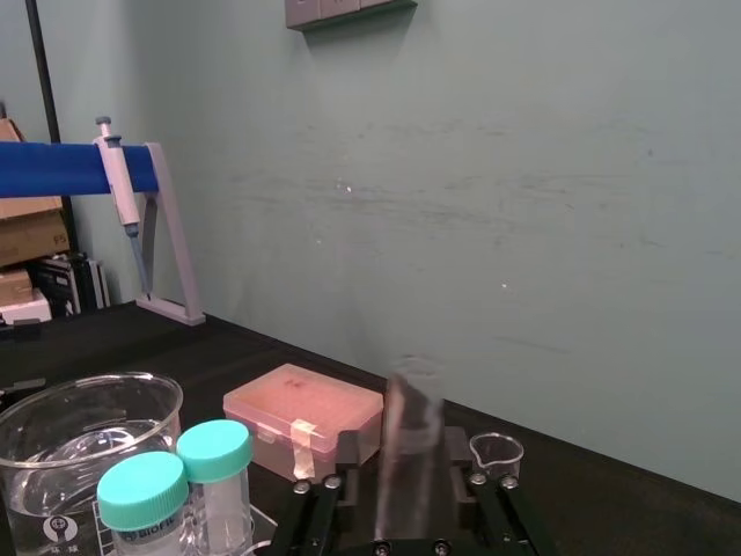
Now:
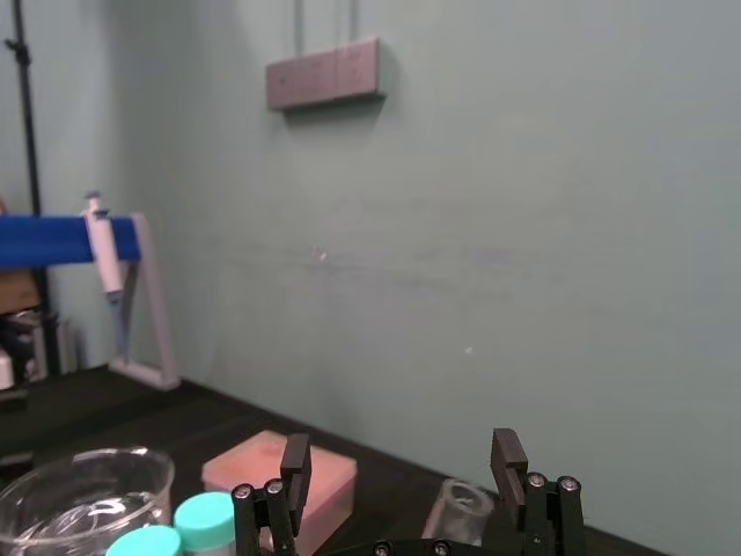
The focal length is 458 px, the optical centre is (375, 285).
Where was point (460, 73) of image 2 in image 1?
out of view
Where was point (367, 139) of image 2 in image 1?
[395, 56]
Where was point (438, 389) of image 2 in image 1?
[469, 328]
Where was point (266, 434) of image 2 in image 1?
[289, 367]
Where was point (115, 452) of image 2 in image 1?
[119, 377]
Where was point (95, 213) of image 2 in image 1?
[107, 140]
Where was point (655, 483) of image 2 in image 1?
[703, 427]
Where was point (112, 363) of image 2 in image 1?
[139, 299]
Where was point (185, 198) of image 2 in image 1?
[206, 132]
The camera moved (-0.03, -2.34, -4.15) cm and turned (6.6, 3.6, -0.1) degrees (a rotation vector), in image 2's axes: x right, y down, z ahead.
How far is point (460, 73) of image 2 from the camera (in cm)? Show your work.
In image 1: out of view, so can't triangulate
Estimated depth: about 72.7 cm
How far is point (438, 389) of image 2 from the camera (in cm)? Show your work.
In image 1: (469, 328)
Lens distortion: small
With the camera's turn undone = (469, 328) rotated by (-6.6, -3.6, 0.1) degrees = (441, 381)
Parallax in y = 381 - 389 = -8 px, too small to triangulate
Estimated depth: about 82.6 cm
